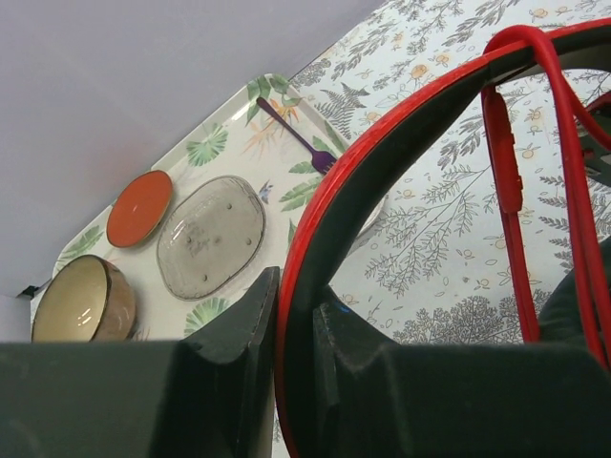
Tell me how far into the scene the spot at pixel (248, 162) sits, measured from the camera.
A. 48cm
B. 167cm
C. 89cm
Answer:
A. 48cm
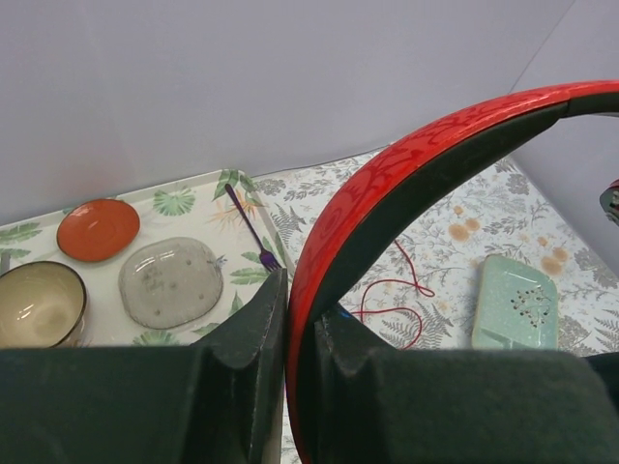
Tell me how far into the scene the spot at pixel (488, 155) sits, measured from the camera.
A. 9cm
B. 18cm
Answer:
A. 9cm
